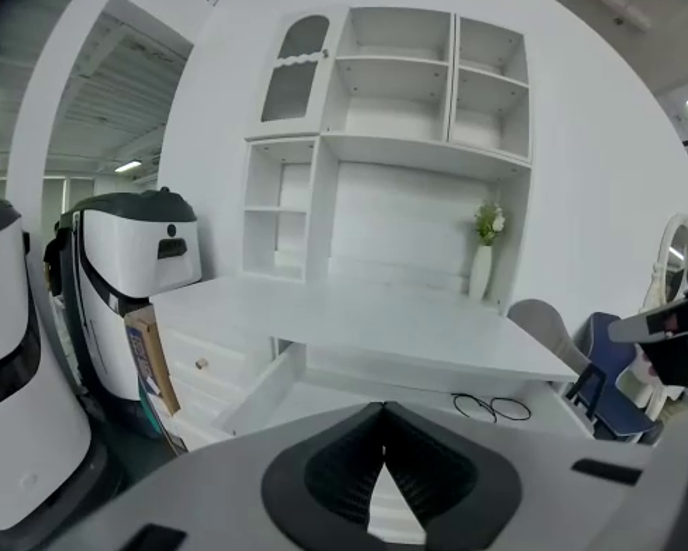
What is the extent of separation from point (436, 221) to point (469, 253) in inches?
7.74

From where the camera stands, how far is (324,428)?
72 mm

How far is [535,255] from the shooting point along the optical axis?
0.714m

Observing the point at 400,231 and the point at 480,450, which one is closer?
the point at 480,450

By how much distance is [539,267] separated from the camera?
2.338ft

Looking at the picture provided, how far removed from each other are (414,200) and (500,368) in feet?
2.432

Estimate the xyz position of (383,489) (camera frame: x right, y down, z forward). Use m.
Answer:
(0.040, 0.278, 0.191)

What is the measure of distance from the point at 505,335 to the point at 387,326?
311mm

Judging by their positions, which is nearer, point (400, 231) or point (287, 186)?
point (400, 231)

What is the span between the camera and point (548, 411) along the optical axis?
24.6 centimetres

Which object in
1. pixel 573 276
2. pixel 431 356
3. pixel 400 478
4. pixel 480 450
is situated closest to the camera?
pixel 480 450

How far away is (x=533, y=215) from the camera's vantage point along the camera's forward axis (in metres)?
0.697

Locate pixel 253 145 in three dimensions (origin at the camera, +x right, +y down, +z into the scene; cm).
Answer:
(-33.9, -48.0, 72.7)

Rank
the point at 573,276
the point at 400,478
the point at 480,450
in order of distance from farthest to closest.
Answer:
the point at 573,276, the point at 400,478, the point at 480,450

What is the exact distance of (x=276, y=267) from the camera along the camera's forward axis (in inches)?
36.86

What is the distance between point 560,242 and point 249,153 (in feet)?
4.388

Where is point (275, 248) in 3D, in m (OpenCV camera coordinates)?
(-0.328, -0.133, 1.019)

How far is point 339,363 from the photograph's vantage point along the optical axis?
0.444 m

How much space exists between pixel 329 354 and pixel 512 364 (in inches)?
14.57

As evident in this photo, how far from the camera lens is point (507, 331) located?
1.469ft

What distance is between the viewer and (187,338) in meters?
0.456

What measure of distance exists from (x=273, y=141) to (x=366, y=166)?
1.254 feet

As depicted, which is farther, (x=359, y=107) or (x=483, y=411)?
(x=359, y=107)
